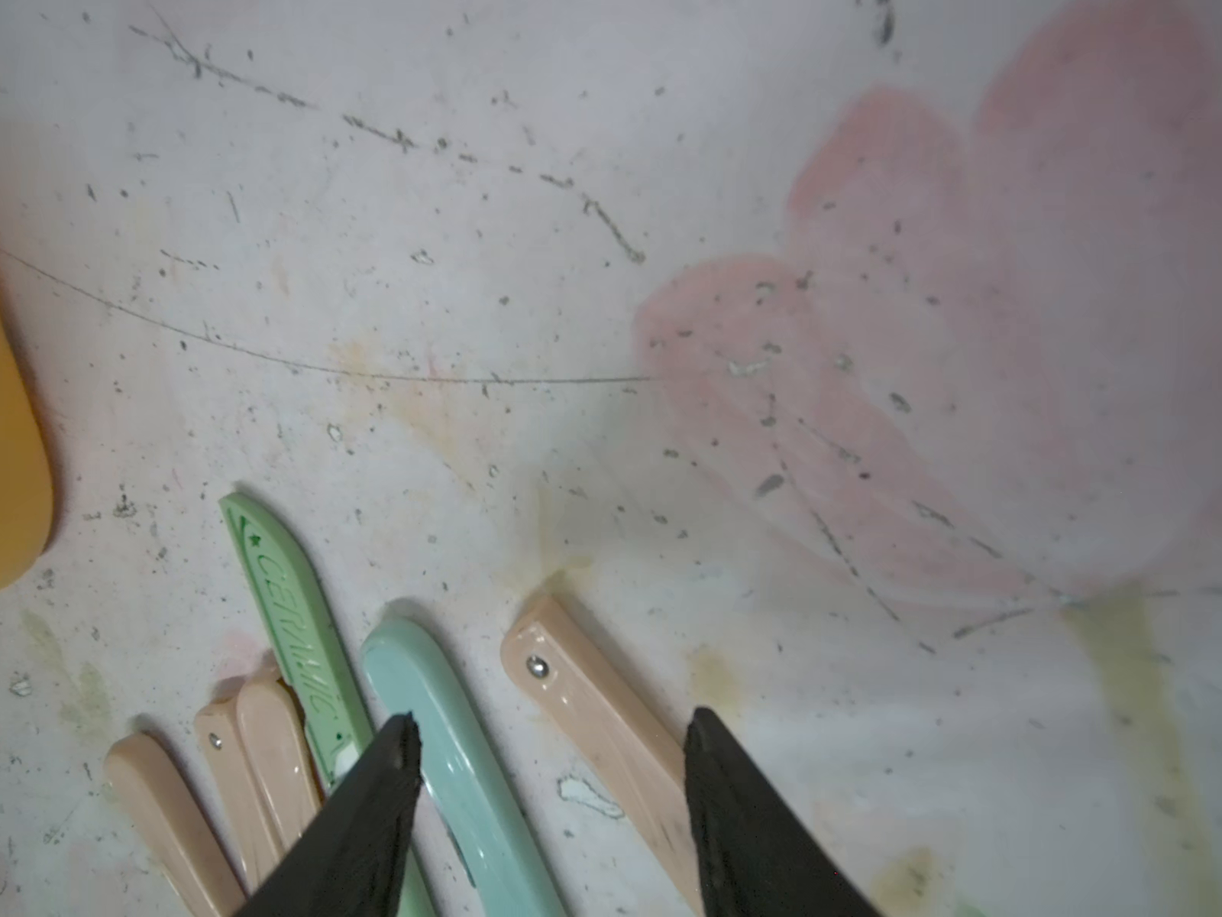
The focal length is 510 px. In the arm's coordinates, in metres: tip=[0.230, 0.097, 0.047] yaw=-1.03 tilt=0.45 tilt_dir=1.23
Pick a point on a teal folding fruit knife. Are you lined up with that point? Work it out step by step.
Teal folding fruit knife: at (417, 685)
Going straight down, the gripper lands at: (588, 653)
Offset right in the image: about -0.044 m
Offset up in the image: about -0.013 m
Image right, in the arm's axes = (cos(yaw), sin(yaw)) = (cos(-1.03), sin(-1.03)) = (0.515, -0.857)
Image up, in the arm's axes = (-sin(yaw), cos(yaw)) = (0.857, 0.515)
Move = offset right * image right + offset up * image up = -0.044 * (0.515, -0.857) + (-0.013) * (0.857, 0.515) = (-0.034, 0.031) m
Target = tip + move = (0.230, 0.097) + (-0.034, 0.031) = (0.196, 0.128) m
Length of the move = sqrt((-0.034)^2 + 0.031^2) = 0.046 m
Lined up (within 0.02 m)? 0.046 >= 0.02, so no
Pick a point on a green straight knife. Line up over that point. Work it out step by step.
Green straight knife: at (274, 562)
Going straight down, the gripper lands at: (588, 653)
Offset right in the image: about -0.092 m
Offset up in the image: about 0.013 m
Image right, in the arm's axes = (cos(yaw), sin(yaw)) = (cos(-1.03), sin(-1.03)) = (0.515, -0.857)
Image up, in the arm's axes = (-sin(yaw), cos(yaw)) = (0.857, 0.515)
Move = offset right * image right + offset up * image up = -0.092 * (0.515, -0.857) + 0.013 * (0.857, 0.515) = (-0.036, 0.086) m
Target = tip + move = (0.230, 0.097) + (-0.036, 0.086) = (0.194, 0.183) m
Length of the move = sqrt((-0.036)^2 + 0.086^2) = 0.093 m
Lined up already (within 0.02 m)? 0.093 >= 0.02, so no
